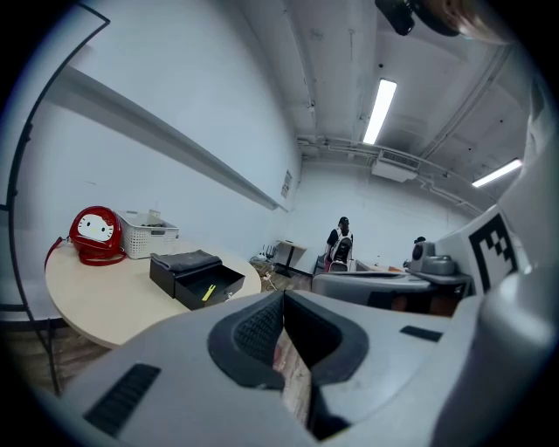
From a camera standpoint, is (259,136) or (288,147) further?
(288,147)

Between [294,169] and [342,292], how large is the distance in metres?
3.198

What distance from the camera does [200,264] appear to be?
1.381 feet

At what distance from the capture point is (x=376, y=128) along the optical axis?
1.461 metres

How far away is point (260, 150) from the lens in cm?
161.4

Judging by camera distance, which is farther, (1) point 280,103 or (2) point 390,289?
(1) point 280,103

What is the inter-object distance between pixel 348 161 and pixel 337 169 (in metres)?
0.400

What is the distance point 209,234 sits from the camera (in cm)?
134.8

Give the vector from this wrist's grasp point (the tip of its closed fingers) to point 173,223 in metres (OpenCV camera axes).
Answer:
(-0.915, -0.064, 0.824)

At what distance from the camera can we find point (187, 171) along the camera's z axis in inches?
37.05

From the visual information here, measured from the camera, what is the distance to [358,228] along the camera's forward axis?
9.353 ft

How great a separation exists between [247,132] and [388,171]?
293.1cm

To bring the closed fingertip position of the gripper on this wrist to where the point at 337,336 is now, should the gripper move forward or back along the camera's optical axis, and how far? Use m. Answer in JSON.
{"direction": "back", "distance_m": 0.062}

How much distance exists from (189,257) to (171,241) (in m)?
0.214

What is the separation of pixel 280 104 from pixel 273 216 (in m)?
2.054

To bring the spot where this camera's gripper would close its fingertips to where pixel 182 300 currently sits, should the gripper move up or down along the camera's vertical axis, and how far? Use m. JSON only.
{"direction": "down", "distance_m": 0.162}

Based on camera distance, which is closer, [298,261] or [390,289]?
[390,289]

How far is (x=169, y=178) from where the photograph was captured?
2.680 ft

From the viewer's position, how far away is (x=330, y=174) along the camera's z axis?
10.365ft

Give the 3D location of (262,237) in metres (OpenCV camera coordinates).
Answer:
(-0.355, 0.263, 2.520)

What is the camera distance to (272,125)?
1691 mm

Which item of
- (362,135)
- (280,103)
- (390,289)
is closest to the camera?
(390,289)

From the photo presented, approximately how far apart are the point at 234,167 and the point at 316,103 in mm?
1803

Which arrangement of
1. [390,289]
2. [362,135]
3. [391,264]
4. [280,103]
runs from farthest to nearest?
[391,264] → [362,135] → [280,103] → [390,289]

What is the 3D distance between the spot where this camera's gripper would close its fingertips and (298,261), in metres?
3.243

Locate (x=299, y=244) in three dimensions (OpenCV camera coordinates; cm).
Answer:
(45.7, 49.2, 324.1)

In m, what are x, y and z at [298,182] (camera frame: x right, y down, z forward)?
(0.463, -1.105, 3.392)
